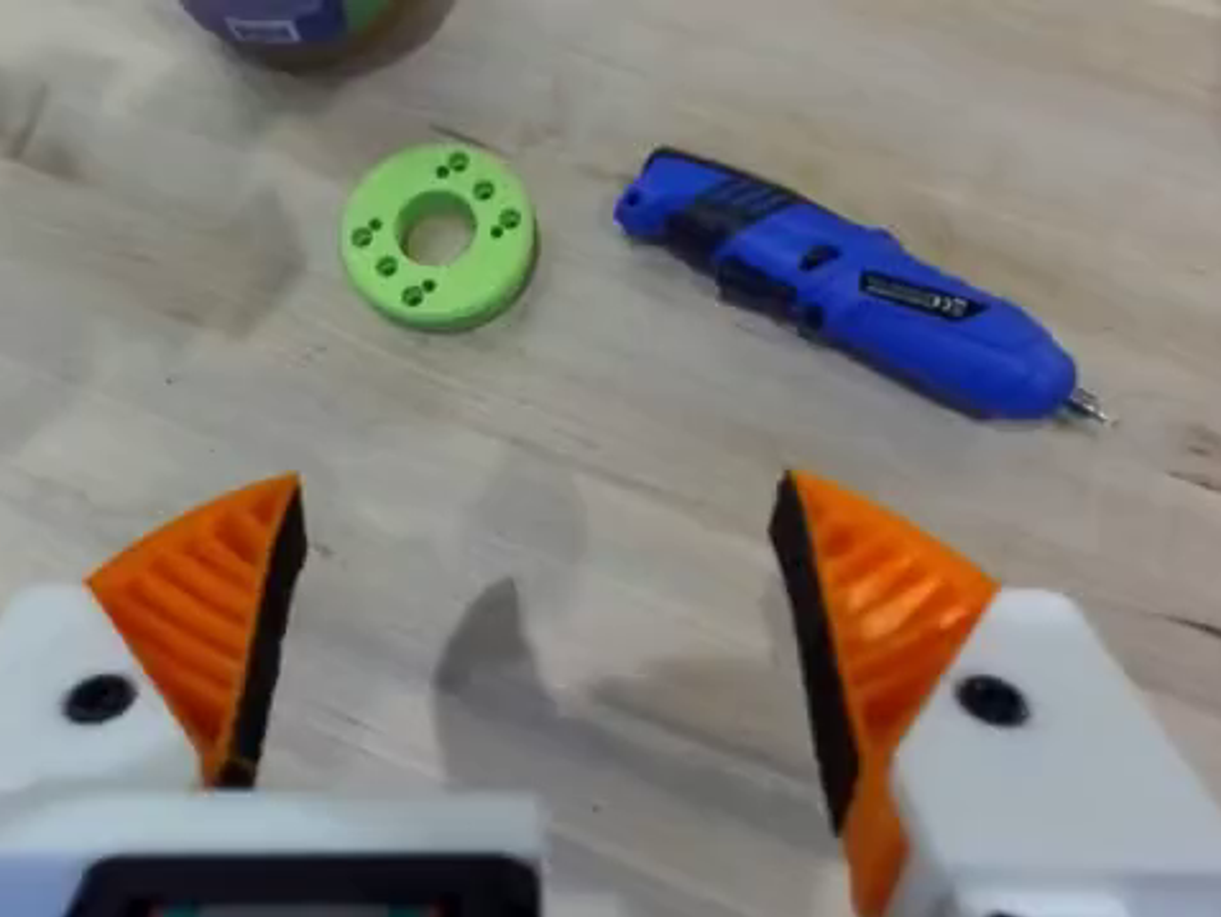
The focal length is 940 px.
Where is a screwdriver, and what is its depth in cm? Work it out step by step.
Location: (803, 266)
Edge pixels: (633, 182), (1103, 408)
Size in pixels = √((1103 − 633)² + (408 − 182)²) = 522 px
Real size ≈ 23.1 cm
Depth = focal length × real size ÷ size in pixels = 940 × 23.1 ÷ 522 = 41.6 cm
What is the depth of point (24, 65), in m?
0.49
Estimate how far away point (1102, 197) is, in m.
0.44
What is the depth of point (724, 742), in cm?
39.5
